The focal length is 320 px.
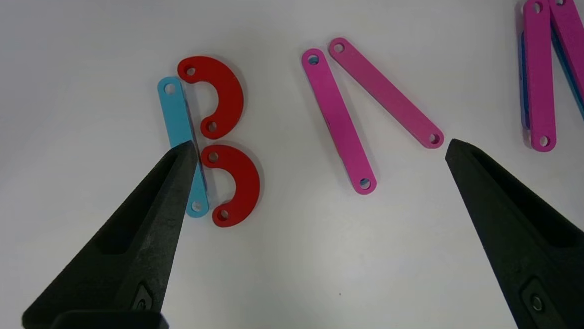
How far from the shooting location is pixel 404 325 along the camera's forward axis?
0.284m

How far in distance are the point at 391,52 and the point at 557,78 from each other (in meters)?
0.147

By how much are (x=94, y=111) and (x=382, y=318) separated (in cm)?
31.4

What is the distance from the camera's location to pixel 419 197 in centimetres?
28.0

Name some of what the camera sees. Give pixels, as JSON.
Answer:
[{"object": "light-blue holed strip", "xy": [183, 137]}]

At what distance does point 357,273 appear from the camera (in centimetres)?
28.4

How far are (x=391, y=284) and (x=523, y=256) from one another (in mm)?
223

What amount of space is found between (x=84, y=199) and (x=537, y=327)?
323mm

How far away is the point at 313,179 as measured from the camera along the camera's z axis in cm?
28.1

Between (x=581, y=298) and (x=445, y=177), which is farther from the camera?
(x=445, y=177)

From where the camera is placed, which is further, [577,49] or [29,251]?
[29,251]

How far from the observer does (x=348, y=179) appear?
28.0cm

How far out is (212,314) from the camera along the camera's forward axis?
0.288 m

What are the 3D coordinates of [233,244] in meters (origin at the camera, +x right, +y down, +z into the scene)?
(-0.052, 0.070, 0.285)

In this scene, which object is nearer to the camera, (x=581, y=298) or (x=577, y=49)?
(x=581, y=298)

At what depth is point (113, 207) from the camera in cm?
28.8

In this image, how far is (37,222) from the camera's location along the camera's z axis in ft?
0.952

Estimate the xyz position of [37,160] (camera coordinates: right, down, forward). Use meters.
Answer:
(-0.225, -0.003, 0.289)
